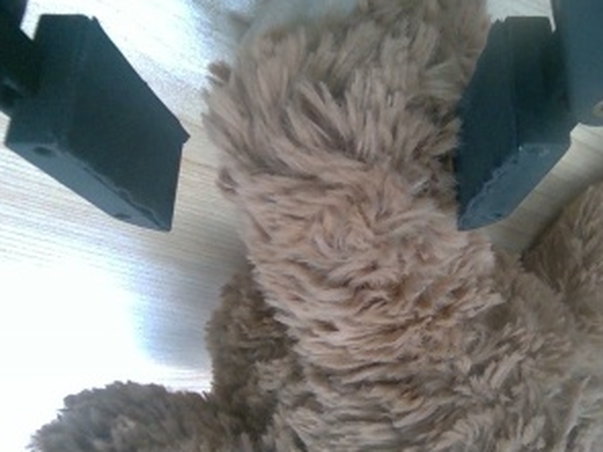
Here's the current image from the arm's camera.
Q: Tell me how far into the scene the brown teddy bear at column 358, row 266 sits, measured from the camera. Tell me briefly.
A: 10.7 centimetres.
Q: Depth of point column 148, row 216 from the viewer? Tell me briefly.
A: The camera is 9.3 centimetres from point column 148, row 216.
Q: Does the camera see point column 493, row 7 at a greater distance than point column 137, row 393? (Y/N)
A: N.
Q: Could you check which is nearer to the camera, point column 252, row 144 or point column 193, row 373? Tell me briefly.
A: Point column 252, row 144, it seems.
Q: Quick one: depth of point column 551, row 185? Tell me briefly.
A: Estimated at 16.4 centimetres.
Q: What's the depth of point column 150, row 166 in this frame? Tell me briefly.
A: Its depth is about 9.1 centimetres.
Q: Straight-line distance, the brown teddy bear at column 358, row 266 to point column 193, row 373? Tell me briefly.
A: About 17.0 centimetres, straight-line.
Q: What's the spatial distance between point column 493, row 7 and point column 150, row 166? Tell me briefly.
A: Around 10.5 centimetres.
